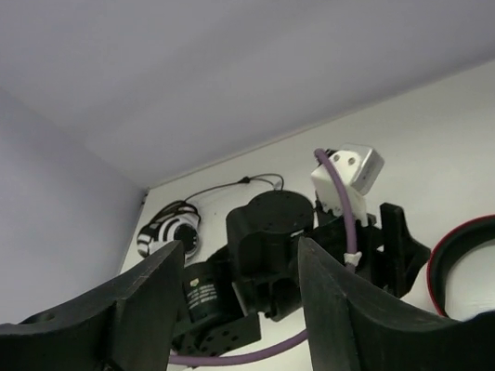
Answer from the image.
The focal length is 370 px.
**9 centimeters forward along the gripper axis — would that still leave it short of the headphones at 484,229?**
yes

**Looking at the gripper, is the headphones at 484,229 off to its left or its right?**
right

